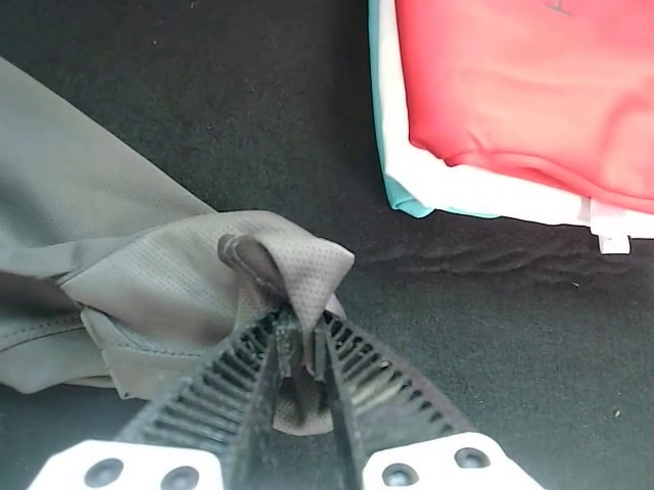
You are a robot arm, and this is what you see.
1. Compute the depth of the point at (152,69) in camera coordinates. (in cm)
about 21.9 centimetres
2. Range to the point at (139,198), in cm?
about 18.5 centimetres
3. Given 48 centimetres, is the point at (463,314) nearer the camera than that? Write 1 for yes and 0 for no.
1
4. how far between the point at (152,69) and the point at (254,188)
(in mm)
about 75 millimetres
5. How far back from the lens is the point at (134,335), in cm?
about 15.6 centimetres
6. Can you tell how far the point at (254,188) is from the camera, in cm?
about 21.2 centimetres
